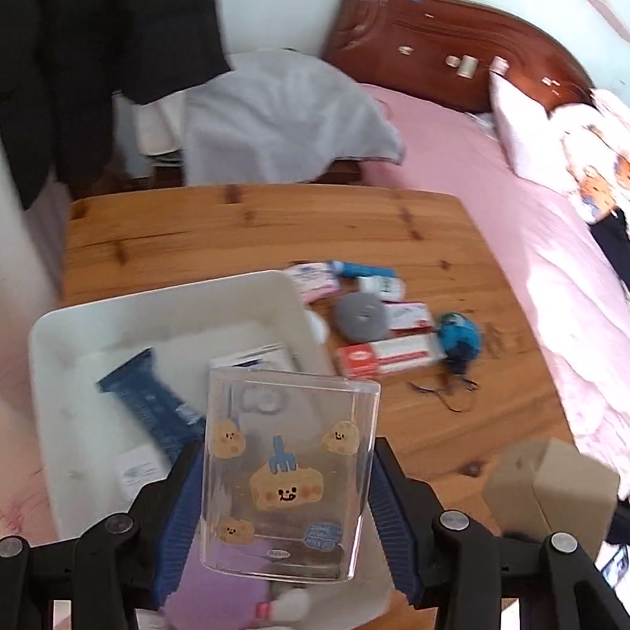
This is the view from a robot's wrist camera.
Query: How do the white bin and the bed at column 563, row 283 compare, which is closer to the camera?
Result: The white bin.
Query: Estimate the grey round disc's real width, not how big it looks in the image.
Result: 6.3 centimetres.
Query: i need the depth for the red-and-white carton at column 391, row 358
Result: 41.1 centimetres.
Query: Of the wooden bench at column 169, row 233 and the lilac plush toy, which is a longer way from the camera?
Result: The wooden bench.
Query: How far is the bed away from the white carton at column 260, row 358?
Result: 94.0 centimetres.
